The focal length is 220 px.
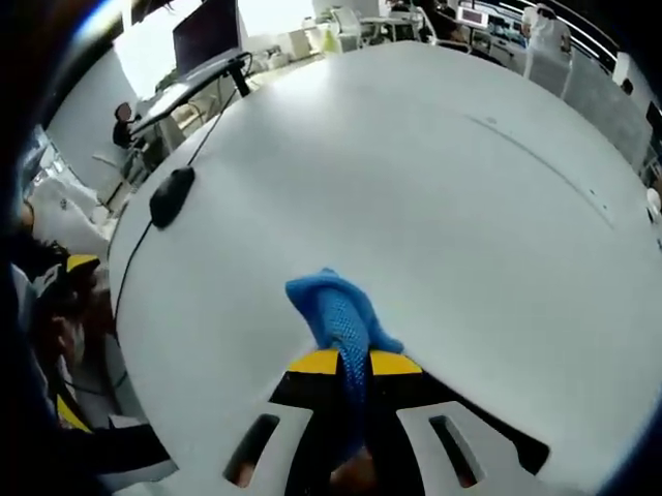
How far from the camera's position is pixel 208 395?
12.9 centimetres

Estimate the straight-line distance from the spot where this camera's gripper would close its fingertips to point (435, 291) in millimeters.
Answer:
63

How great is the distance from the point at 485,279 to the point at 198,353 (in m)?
0.246

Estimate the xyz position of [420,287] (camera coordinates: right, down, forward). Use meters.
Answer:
(0.054, 0.024, 0.147)

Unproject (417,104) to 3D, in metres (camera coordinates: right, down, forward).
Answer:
(0.108, -0.220, 0.255)

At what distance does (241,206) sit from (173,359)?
17.6 centimetres

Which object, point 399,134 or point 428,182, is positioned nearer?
point 428,182

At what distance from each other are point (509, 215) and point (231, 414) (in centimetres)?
29.7

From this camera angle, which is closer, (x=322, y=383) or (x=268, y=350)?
(x=322, y=383)

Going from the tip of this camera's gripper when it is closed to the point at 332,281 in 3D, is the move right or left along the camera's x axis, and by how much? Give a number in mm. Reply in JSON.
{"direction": "left", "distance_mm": 18}

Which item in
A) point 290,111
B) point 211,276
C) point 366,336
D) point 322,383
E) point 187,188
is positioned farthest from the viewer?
point 290,111

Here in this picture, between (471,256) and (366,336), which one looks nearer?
(366,336)

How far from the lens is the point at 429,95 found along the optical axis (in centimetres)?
26.9

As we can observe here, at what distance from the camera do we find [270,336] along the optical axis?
147 millimetres

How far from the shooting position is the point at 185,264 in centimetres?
19.0

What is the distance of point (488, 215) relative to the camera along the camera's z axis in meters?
0.163

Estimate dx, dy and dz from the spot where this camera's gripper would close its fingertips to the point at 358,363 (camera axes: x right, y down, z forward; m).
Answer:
(-0.005, -0.004, -0.034)

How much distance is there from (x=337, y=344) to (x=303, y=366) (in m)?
0.024

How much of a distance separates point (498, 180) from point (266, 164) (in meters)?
0.261

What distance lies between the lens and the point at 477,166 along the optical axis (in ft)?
0.621

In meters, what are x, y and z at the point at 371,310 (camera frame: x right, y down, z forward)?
(0.016, 0.033, 0.122)

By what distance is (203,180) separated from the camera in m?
0.249

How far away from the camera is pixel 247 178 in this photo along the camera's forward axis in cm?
22.8

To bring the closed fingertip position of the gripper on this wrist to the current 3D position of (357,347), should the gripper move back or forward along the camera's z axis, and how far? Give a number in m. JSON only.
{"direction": "back", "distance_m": 0.027}

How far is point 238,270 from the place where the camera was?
0.575 ft

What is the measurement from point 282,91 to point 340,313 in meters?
0.456

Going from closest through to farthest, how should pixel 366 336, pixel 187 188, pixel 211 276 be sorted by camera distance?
pixel 366 336 → pixel 211 276 → pixel 187 188
